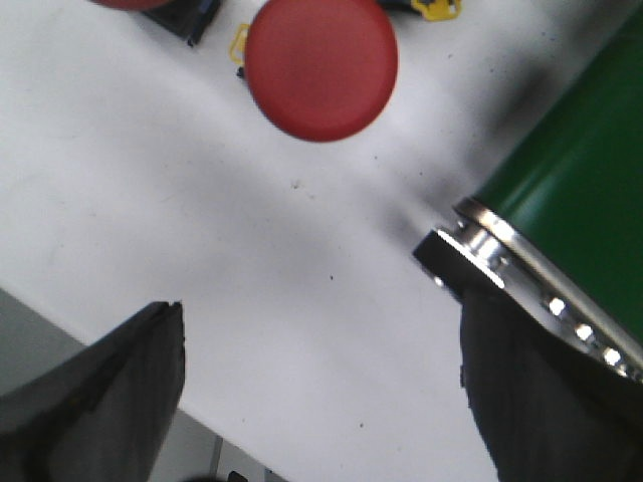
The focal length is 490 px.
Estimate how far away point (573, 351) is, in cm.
8.7
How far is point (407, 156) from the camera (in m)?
0.204
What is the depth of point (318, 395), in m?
0.222
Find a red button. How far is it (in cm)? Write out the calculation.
Pixel: (319, 55)
Endpoints: (245, 70), (396, 70)
Apparent size = 396 - 245 = 151 px
Real size ≈ 3.8 cm
Distance = focal length × real size / apparent size = 490 × 3.8 / 151 = 12.3 cm
